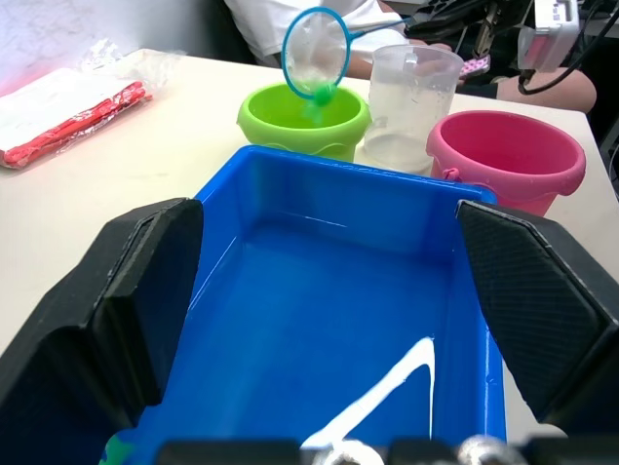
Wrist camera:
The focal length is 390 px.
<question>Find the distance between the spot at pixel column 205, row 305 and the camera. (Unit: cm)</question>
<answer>26.4 centimeters</answer>
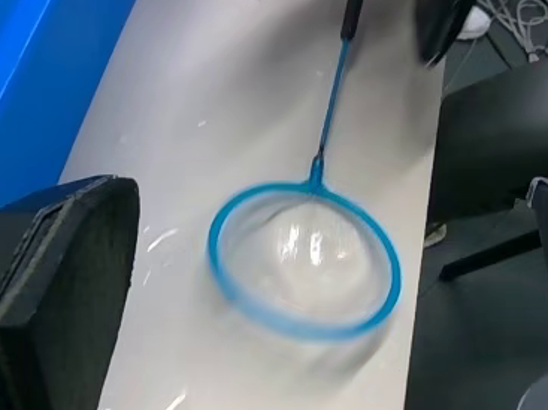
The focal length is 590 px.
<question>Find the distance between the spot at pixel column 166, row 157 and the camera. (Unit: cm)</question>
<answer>25.0 centimeters</answer>
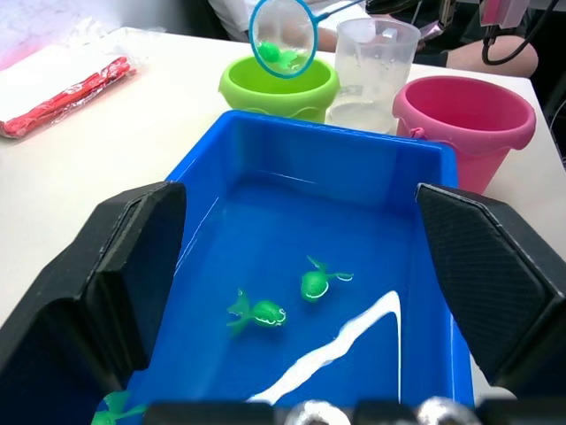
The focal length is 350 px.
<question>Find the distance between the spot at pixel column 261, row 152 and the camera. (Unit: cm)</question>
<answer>31.1 centimeters</answer>
